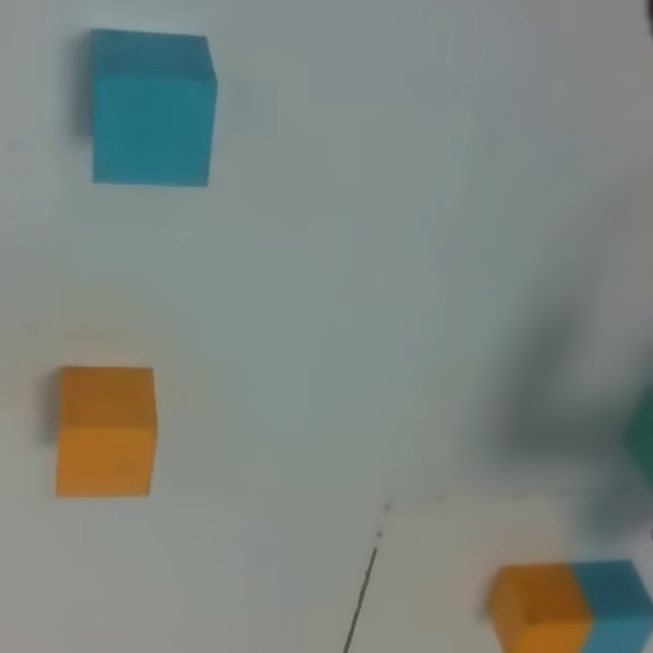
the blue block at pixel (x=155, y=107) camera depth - 0.352 m
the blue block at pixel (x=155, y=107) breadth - 0.042 m
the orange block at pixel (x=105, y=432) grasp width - 0.041 m
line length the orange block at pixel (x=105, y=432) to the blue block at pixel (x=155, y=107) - 0.151 m
